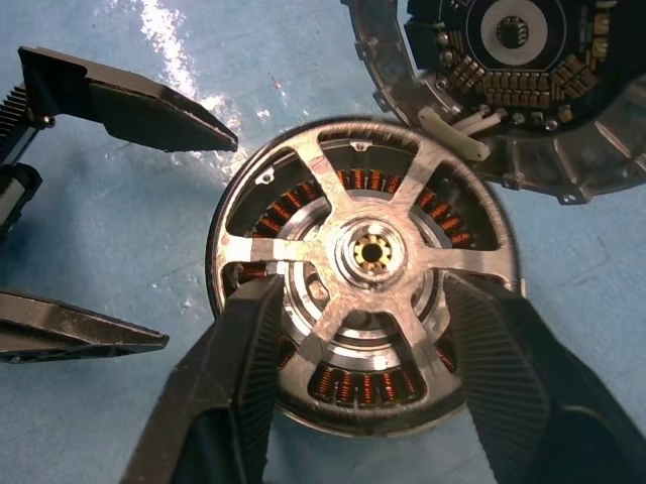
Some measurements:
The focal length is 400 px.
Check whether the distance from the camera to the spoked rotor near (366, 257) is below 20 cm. Yes.
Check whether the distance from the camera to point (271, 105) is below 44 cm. Yes.
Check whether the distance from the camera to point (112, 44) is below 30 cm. Yes.
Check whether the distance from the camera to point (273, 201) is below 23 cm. Yes.
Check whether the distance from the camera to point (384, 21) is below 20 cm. Yes.
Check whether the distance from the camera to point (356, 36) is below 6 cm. No.
